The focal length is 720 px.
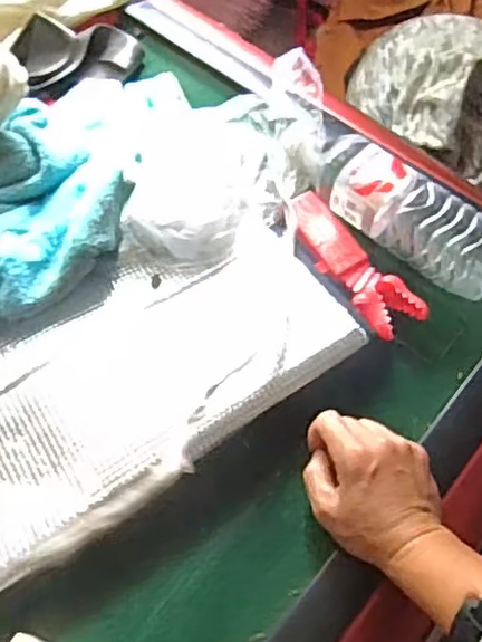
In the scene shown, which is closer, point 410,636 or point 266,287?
point 410,636

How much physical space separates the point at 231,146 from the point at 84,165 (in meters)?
0.135

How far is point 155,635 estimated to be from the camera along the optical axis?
0.507m

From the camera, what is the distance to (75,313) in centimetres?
59.4

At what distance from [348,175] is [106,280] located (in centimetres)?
22.1

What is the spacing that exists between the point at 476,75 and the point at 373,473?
0.678 m

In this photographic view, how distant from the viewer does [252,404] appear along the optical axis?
0.535m

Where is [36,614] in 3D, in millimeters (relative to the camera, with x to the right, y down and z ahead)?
(-138, 199, 518)

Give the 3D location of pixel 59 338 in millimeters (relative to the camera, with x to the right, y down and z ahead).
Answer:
(-141, 13, 581)

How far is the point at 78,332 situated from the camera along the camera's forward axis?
0.584m

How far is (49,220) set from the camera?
0.588 metres

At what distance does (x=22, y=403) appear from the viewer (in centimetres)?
55.6

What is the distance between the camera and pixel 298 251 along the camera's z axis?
2.007 ft

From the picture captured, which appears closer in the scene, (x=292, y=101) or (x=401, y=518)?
(x=401, y=518)

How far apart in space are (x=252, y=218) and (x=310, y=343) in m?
0.135

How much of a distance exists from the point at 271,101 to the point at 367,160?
0.135m

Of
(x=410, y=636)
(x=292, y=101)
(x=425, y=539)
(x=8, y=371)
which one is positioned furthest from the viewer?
(x=292, y=101)

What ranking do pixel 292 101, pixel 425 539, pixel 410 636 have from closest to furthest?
1. pixel 425 539
2. pixel 410 636
3. pixel 292 101

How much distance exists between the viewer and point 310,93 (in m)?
0.689

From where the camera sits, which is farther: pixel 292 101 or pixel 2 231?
pixel 292 101

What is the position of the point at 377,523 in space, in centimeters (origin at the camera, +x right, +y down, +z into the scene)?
(8.9, 13.0, 47.1)

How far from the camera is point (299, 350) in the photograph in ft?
1.816

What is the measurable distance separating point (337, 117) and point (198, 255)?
0.693ft
